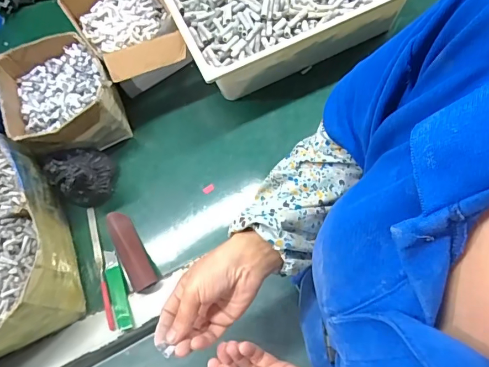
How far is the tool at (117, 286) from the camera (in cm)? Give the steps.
Edge pixels: (109, 251), (127, 330)
Physical span parallel to the image plane ≈ 11.1 cm
Span in the image = √((127 - 109)² + (330 - 251)²) = 81 px
Focal length ≈ 420 px
Depth = focal length · physical span / span in the image = 420 · 11.1 / 81 = 57.6 cm
